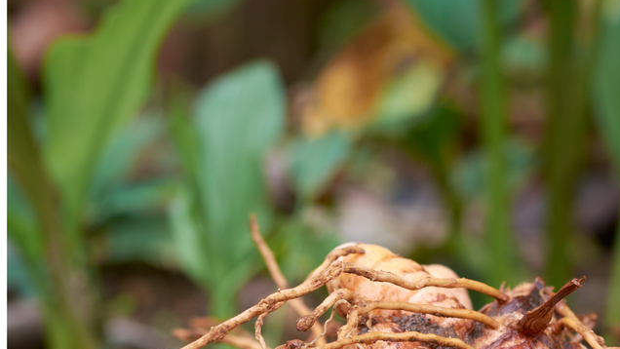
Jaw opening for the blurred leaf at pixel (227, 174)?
Just about 0.042 m.
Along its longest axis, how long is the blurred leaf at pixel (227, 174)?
0.119 m.
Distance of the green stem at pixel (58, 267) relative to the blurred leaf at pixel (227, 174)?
Estimated: 0.096 m.
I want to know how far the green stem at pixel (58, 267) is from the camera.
Approximately 0.478 m.
